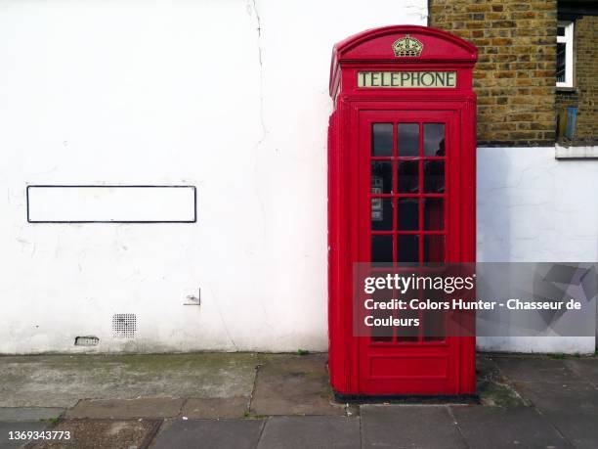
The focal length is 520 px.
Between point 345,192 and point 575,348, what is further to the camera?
point 575,348

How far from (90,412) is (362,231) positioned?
8.43 feet

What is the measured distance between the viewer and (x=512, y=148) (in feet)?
17.4

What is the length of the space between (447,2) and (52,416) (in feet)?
17.1

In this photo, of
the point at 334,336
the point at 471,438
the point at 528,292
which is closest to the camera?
the point at 471,438

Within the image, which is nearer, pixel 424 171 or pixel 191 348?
pixel 424 171

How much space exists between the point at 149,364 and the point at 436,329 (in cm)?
281

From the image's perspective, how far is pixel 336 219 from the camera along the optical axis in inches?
163

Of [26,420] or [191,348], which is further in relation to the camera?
[191,348]

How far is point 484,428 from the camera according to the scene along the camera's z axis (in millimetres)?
3729

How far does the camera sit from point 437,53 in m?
3.98

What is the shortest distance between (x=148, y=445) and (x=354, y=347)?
166 centimetres

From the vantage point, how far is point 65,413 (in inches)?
161

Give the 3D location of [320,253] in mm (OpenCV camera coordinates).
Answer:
(227, 302, 5375)

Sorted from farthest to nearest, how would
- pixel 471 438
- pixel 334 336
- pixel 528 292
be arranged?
1. pixel 528 292
2. pixel 334 336
3. pixel 471 438

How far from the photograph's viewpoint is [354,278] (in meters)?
4.10

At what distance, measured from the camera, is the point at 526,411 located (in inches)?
159

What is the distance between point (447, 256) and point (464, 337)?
0.66 metres

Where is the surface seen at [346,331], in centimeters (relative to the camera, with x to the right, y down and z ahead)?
(37, 84, 412)

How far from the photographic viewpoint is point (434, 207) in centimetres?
408

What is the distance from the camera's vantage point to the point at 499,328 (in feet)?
17.7

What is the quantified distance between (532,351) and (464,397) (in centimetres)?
168

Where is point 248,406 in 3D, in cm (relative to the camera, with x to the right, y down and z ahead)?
(-40, 146, 419)
